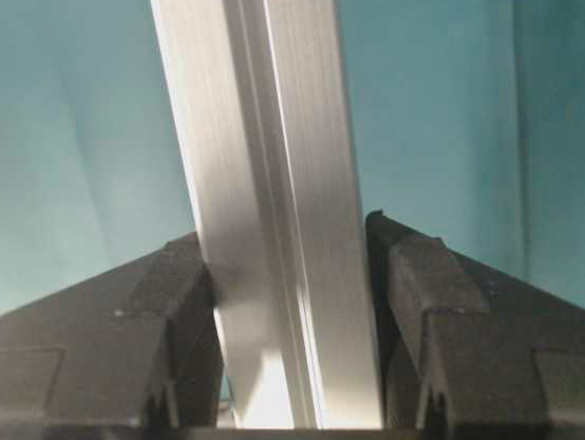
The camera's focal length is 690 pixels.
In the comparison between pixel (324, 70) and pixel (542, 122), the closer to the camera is pixel (324, 70).
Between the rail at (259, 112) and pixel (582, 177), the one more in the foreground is the rail at (259, 112).
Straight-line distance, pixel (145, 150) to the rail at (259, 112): 42 centimetres.
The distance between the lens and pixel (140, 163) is 52 centimetres.
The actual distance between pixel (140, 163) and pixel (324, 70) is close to 43 centimetres.
